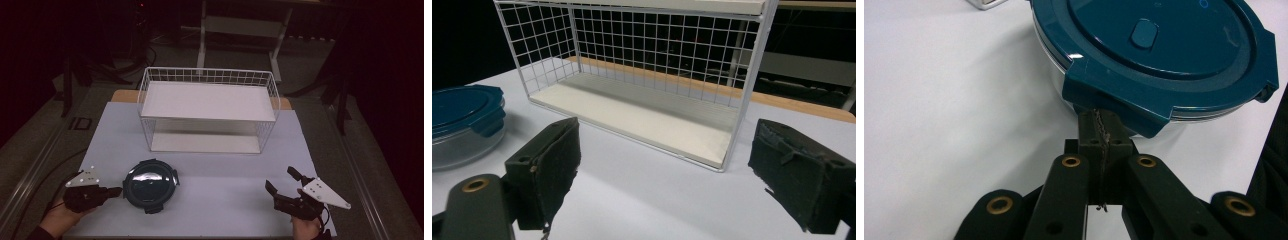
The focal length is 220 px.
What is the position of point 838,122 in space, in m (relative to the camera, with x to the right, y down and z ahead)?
(0.347, 0.005, 0.384)

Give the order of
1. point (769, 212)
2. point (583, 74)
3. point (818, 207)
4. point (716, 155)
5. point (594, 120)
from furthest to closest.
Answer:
point (583, 74) > point (594, 120) > point (716, 155) > point (769, 212) > point (818, 207)

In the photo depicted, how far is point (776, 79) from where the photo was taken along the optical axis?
2.066 metres

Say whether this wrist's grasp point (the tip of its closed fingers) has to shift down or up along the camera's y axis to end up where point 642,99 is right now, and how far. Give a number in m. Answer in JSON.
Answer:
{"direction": "up", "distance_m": 0.046}

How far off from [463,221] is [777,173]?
95mm

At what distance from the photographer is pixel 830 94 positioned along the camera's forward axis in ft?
6.195

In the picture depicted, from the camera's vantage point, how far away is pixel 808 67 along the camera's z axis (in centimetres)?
180.2

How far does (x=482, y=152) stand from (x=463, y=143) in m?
0.035

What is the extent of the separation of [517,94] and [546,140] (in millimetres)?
481

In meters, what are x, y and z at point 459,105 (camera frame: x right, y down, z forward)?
(-0.258, -0.020, 0.303)

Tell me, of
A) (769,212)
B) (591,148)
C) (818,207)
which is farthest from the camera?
(591,148)

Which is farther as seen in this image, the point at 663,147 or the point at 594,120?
the point at 594,120

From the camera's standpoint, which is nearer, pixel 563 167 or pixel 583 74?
pixel 563 167

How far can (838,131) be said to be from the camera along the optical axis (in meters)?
0.361

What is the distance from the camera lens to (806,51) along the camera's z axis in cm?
174.7

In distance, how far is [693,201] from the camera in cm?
25.0

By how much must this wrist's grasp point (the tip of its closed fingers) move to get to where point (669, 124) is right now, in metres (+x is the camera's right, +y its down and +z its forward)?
(0.033, 0.001, 0.243)

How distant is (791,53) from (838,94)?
57.3cm

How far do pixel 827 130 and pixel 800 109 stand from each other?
3.40 inches

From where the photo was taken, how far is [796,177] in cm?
7.1

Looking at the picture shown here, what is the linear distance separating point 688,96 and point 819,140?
225 millimetres

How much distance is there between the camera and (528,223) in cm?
6.9

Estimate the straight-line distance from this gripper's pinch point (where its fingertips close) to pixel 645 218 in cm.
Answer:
15.6

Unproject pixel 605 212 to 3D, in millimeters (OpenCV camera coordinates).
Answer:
(-42, 102, 238)

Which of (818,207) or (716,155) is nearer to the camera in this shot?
(818,207)

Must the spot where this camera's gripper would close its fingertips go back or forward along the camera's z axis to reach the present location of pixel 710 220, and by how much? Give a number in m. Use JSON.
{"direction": "forward", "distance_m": 0.117}

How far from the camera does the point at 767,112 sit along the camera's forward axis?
413 mm
